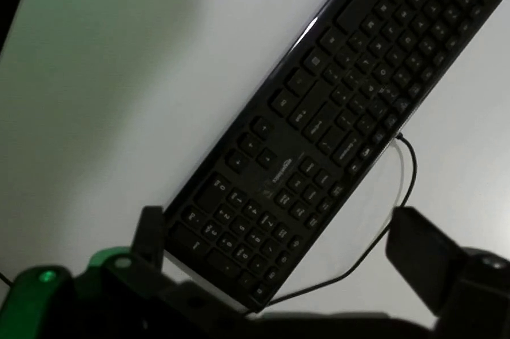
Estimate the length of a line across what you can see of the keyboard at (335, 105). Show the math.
True span ≈ 13.3 cm
Edge pixels: (279, 62), (387, 144)
Apparent span = √((387 − 279)² + (144 − 62)²) = 136 px
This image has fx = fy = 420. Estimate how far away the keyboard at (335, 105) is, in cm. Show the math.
Depth = focal length × true span / apparent span = 420 × 13.3 / 136 = 41.1 cm
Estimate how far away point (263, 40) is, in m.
0.38
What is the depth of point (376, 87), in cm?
39.5
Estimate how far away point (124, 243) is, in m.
0.38
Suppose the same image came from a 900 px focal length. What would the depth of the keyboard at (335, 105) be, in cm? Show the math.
Depth = focal length × true span / apparent span = 900 × 13.3 / 136 = 88.0 cm
